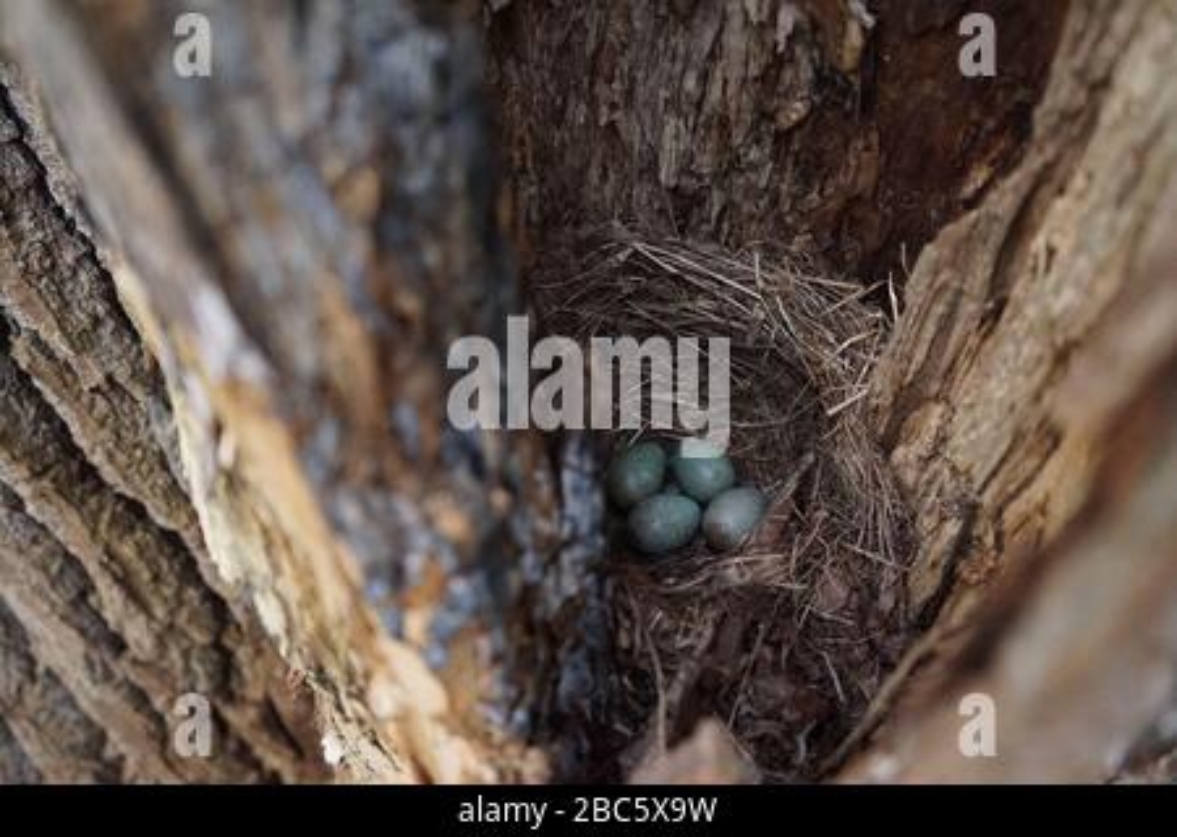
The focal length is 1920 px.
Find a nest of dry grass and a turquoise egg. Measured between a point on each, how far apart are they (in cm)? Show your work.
Nest of dry grass: pixel (812, 474), depth ≈ 72.2 cm
Turquoise egg: pixel (663, 524), depth ≈ 71.6 cm
Gap across the image ≈ 5.9 cm
Depth gap = 72.2 − 71.6 = 0.6 cm
Distance = √(gap across the image² + depth gap²) = √(5.9² + 0.6²) = 5.9 cm
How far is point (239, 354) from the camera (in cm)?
53.6
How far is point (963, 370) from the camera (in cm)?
63.8
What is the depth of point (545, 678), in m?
0.588
